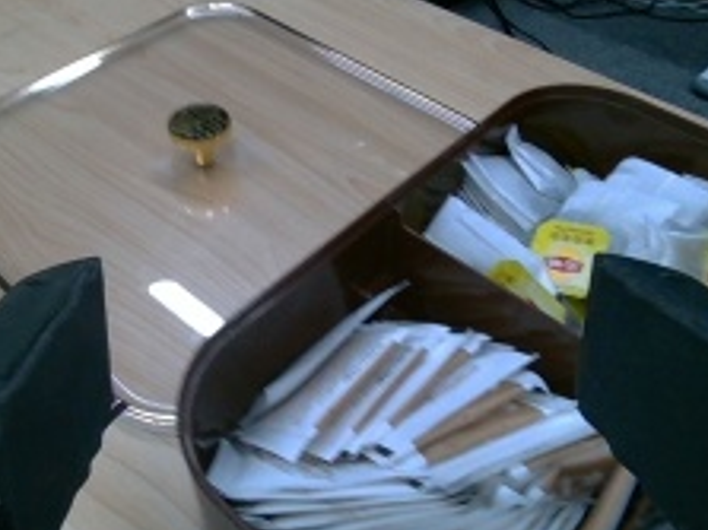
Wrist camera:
Please tell me the depth of the white sachets at (407, 423) as seen from the camera. In cm, please.
approximately 23.3 centimetres

How far would I have to move to get from the white sachets at (407, 423) to the surface at (233, 93) in a straight line? In cm, please.
approximately 25.2 centimetres

Report the depth value at the surface at (534, 233). In cm, please.
approximately 28.8 centimetres

quick check: the surface at (144, 420) or the surface at (646, 61) closer to cam?
the surface at (144, 420)

please estimate depth for the surface at (233, 93)
In cm, please.
approximately 40.9 centimetres

If I'm looking through this camera, how far away is the surface at (554, 382)? In cm, please.
approximately 25.0 centimetres

More than 51 centimetres between the camera and the surface at (563, 350)?
no

Next, the distance between the surface at (144, 420) and the surface at (207, 322). In cm, please.
approximately 5.3 centimetres

